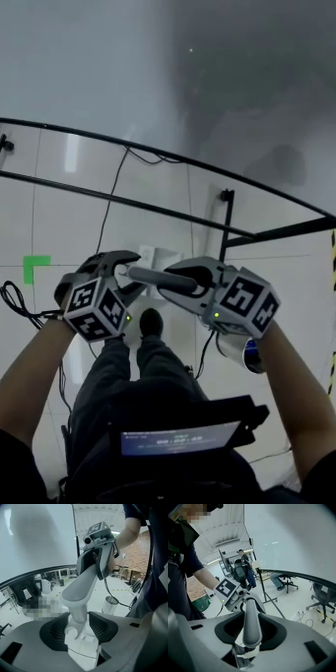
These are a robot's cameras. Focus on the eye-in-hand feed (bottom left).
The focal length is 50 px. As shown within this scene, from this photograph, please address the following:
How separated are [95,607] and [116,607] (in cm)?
42.3

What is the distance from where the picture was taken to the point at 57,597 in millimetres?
1331

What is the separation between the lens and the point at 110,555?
0.100 m

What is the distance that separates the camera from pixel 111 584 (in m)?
2.124

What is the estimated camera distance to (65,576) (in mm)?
2823

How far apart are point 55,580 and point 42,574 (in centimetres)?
116.9

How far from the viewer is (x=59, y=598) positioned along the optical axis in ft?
4.287

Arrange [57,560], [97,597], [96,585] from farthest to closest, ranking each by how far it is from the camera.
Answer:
[96,585], [97,597], [57,560]

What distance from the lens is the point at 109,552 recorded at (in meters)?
0.101

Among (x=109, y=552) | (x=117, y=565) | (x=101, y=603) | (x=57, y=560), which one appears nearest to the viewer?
(x=109, y=552)

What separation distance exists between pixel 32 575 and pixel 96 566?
239 millimetres

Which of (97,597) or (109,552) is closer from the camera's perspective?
(109,552)

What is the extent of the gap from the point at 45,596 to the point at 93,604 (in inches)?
56.97

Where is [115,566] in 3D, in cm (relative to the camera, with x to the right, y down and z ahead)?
(234.8, -151.2, 318.9)

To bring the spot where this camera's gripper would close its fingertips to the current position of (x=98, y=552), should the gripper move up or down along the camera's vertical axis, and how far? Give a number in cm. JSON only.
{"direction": "up", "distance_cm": 15.6}

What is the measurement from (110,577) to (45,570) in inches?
149.16

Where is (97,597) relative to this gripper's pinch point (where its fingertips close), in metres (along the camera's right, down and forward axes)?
(0.396, 0.203, 1.256)

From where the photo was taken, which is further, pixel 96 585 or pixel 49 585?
pixel 96 585

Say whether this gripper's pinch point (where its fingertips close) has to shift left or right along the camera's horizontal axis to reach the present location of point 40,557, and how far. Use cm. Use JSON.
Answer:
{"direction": "left", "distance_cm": 18.8}

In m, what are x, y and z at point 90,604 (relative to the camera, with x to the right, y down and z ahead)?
(0.152, 0.378, 1.130)

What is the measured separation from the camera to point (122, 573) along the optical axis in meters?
2.863

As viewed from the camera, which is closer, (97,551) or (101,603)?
(97,551)

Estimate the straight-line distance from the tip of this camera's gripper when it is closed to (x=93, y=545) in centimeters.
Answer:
19.0

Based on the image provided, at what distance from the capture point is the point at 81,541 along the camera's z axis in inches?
102.65

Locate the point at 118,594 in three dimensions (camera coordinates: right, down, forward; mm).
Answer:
(1091, 216, 1419)

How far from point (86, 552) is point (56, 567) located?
0.204 m

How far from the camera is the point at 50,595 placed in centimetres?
139.4
